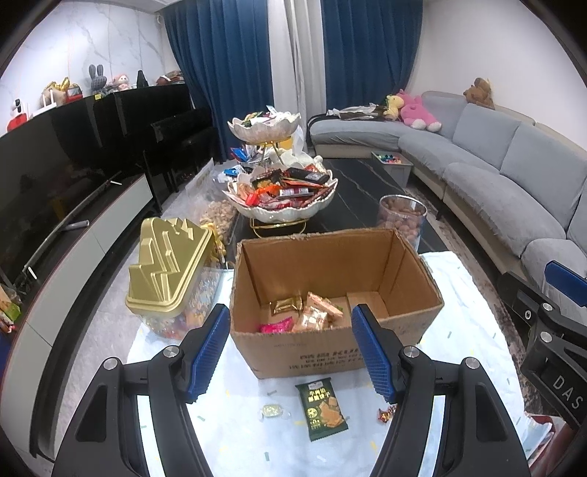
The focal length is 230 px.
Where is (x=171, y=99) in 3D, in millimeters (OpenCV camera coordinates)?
(-1253, -1568, 1731)

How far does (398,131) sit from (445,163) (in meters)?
0.75

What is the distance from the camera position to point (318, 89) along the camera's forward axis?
2.07m

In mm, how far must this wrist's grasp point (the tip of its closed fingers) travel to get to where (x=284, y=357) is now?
139

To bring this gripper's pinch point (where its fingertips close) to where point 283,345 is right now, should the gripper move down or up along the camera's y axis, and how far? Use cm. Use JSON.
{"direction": "down", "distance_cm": 6.2}

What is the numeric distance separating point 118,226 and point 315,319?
137.8 cm

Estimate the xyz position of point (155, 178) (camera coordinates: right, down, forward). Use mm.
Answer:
(-1121, -583, 1561)

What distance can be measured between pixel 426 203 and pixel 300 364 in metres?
1.59

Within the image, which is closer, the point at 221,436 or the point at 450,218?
the point at 221,436

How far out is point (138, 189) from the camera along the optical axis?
4.224ft

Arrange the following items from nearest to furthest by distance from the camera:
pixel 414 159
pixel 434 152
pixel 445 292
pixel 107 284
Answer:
pixel 445 292 < pixel 107 284 < pixel 434 152 < pixel 414 159

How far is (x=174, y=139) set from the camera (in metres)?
1.50

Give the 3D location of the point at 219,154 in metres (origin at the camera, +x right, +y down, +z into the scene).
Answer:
(-0.858, -1.135, 2.444)

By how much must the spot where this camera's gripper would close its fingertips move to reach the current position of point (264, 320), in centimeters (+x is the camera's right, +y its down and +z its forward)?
(-4.5, 8.6, 24.1)

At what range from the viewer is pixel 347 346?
228mm

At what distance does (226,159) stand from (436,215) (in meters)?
2.31

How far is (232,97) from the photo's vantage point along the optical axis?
204.4 cm

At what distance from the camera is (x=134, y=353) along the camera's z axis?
31.9cm

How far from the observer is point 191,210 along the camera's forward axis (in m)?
0.50

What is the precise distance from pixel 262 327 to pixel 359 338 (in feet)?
0.87

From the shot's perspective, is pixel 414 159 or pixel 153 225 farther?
pixel 414 159

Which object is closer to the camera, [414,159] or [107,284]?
[107,284]

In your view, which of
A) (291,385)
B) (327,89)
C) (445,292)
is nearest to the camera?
(291,385)

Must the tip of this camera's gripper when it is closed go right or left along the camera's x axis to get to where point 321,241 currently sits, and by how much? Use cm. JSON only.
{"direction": "right", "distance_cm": 4.4}

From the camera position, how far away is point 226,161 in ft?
8.20

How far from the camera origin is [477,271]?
88.5 cm

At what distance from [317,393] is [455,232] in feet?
4.45
